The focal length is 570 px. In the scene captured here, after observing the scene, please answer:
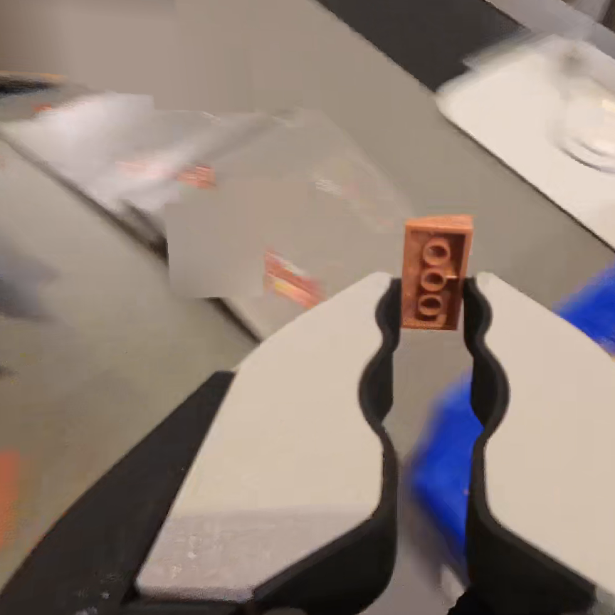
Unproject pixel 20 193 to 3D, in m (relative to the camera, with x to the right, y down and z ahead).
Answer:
(-0.178, -0.074, 0.428)

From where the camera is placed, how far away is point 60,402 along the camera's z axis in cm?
33.7

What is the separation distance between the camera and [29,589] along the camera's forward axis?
0.232 feet

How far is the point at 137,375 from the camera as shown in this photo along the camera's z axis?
1.116 feet

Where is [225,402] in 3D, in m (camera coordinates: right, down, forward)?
(-0.011, 0.015, 0.093)

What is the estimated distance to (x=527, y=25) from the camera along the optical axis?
492 millimetres

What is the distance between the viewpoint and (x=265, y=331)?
1.063 ft

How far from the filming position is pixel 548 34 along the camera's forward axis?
0.484 meters

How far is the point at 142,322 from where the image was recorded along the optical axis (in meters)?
0.359

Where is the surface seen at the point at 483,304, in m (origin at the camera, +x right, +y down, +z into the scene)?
(0.036, -0.001, 0.111)

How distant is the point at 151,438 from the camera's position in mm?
89

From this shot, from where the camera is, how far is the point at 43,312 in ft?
1.217
